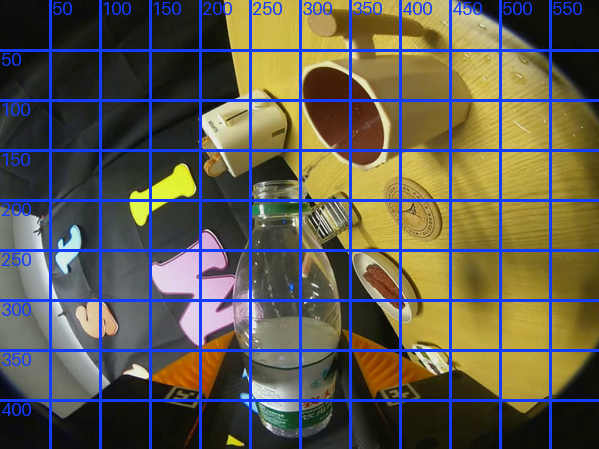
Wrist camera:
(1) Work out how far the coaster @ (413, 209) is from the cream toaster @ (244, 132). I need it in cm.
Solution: 33.5
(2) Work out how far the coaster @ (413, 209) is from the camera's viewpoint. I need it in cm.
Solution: 26.7
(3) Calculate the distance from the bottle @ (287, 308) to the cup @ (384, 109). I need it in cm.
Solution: 11.2
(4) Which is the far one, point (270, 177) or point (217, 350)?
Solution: point (270, 177)
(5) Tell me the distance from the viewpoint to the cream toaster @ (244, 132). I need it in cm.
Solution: 40.7
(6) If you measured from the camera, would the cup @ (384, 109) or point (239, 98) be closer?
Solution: cup @ (384, 109)
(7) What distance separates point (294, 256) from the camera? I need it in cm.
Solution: 10.9
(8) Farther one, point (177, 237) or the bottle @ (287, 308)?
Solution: point (177, 237)
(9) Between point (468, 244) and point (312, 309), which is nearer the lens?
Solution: point (312, 309)
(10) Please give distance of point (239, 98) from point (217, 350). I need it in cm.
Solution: 50.4
